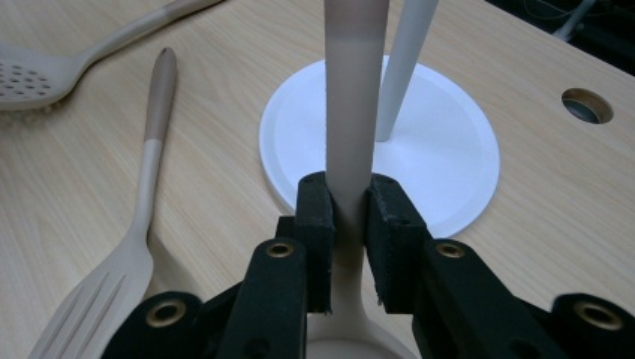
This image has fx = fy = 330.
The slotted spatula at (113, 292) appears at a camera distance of 190 millimeters.
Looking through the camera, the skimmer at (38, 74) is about 307 millimeters away.
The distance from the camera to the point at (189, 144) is 283 millimeters.
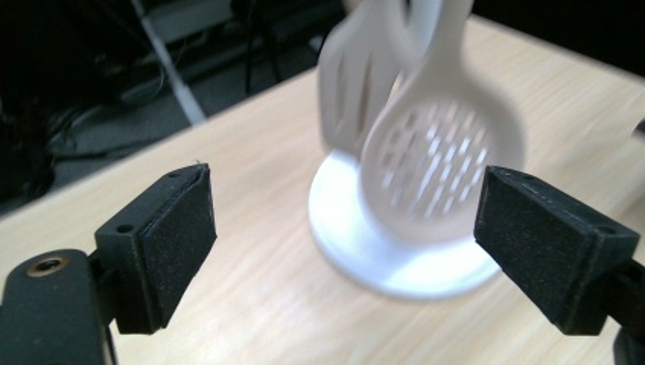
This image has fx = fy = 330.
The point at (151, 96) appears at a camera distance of 1672 millimeters.
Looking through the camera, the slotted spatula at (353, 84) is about 218 millimeters away.
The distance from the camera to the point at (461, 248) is 301 millimeters.
